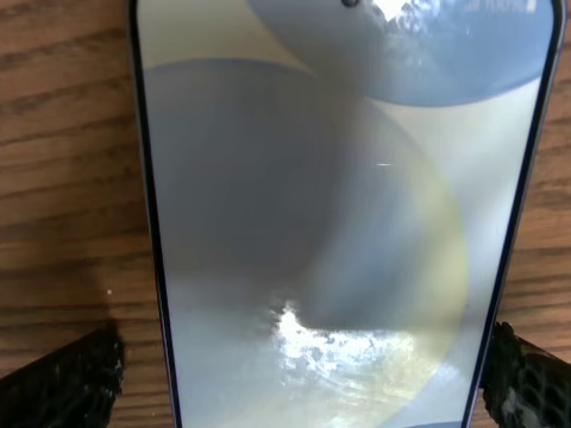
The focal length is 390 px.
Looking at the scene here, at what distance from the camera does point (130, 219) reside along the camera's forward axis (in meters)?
0.087

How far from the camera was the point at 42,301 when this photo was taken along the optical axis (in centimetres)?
9.4

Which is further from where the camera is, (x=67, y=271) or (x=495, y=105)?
(x=67, y=271)

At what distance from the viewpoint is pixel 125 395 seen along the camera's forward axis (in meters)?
0.104

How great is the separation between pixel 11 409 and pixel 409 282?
0.250ft

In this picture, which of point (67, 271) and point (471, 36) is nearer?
point (471, 36)

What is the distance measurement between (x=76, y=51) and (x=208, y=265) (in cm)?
4.8

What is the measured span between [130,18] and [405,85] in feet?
0.159

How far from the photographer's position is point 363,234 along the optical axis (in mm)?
79

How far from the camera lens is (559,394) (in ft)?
0.223

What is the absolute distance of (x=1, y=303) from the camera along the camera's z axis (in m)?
0.095

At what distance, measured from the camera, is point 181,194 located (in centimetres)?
7.6

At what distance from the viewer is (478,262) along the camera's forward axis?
83 millimetres

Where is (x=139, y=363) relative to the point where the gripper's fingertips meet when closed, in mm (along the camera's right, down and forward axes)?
(-42, 4, 6)

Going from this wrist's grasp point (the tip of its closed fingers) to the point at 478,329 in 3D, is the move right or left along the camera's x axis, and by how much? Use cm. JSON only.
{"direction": "right", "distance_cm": 4.1}

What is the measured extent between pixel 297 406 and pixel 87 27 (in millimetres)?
94

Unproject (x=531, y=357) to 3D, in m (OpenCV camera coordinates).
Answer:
(0.051, 0.030, 0.077)

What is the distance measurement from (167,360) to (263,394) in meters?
0.024

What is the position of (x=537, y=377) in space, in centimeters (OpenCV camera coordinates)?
(5.1, 3.3, 7.5)

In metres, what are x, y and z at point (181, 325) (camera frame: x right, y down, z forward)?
(-0.023, 0.025, 0.086)

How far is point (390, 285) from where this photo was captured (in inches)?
3.30

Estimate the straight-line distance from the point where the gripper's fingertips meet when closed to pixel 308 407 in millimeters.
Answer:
14

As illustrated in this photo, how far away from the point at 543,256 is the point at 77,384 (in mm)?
109
